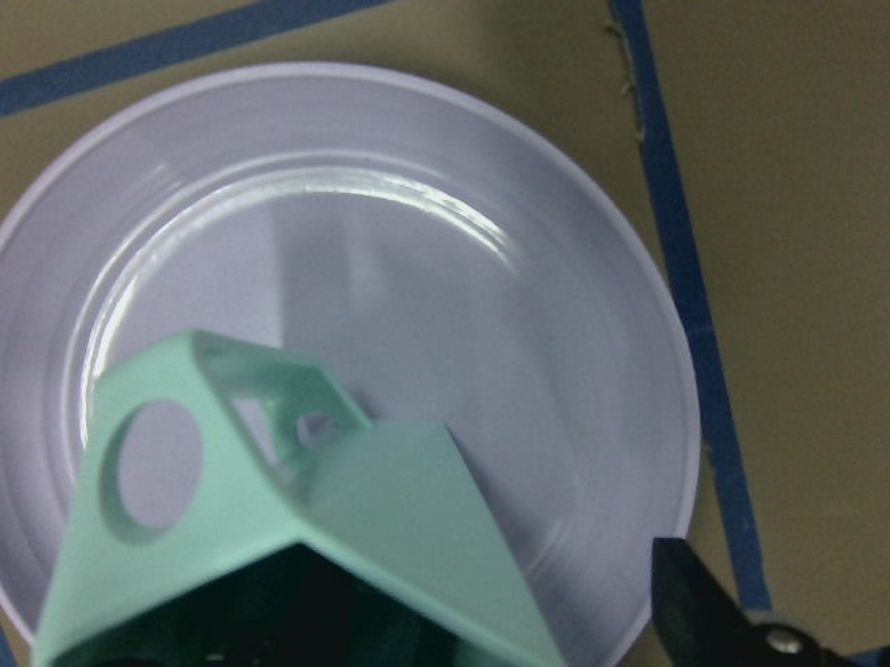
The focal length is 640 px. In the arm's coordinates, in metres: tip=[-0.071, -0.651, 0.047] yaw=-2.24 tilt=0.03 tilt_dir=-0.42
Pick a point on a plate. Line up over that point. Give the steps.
Plate: pixel (353, 216)
Spot straight below the gripper: (498, 567)
Offset right in the image ≈ -0.038 m
Offset up in the image ≈ 0.090 m
Image right, in the arm's axes = (cos(yaw), sin(yaw)) = (cos(-2.24), sin(-2.24)) = (-0.620, -0.784)
Image up, in the arm's axes = (-sin(yaw), cos(yaw)) = (0.784, -0.620)
Move = offset right · image right + offset up · image up = -0.038 · (-0.620, -0.784) + 0.090 · (0.784, -0.620) = (0.094, -0.026) m
Target = tip + move = (-0.071, -0.651) + (0.094, -0.026) = (0.023, -0.677) m
Distance to move = √(0.094² + (-0.026)²) = 0.098 m
Already lined up (within 0.02 m)? 0.098 ≥ 0.02, so no
